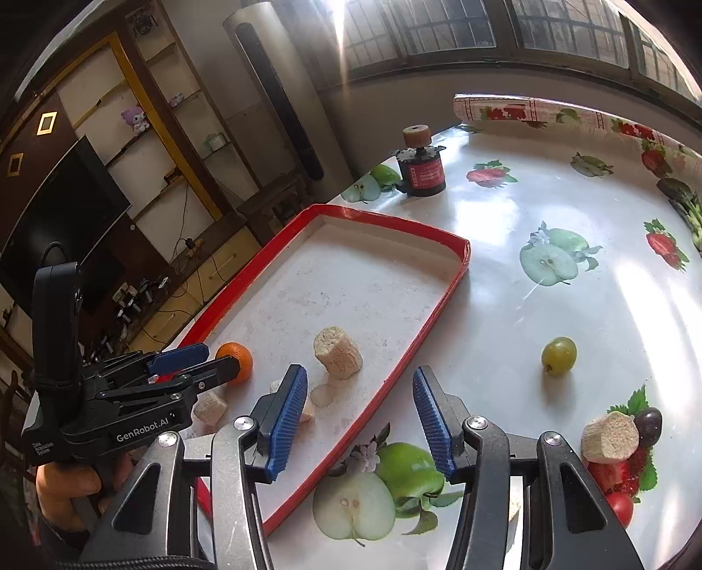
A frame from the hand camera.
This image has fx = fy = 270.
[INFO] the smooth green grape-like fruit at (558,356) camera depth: 14 cm
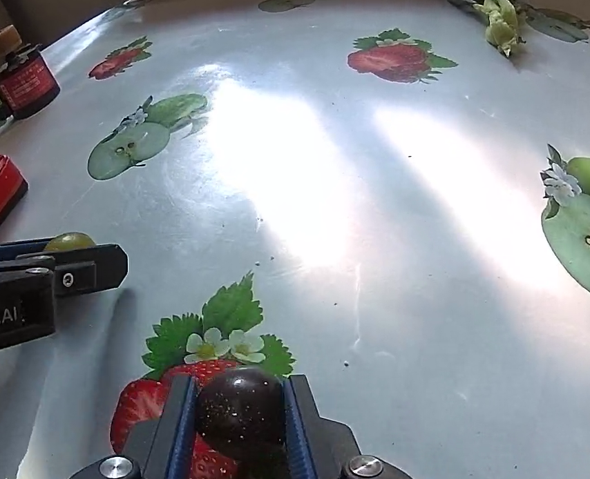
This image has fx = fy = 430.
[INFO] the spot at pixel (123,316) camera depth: 17 cm
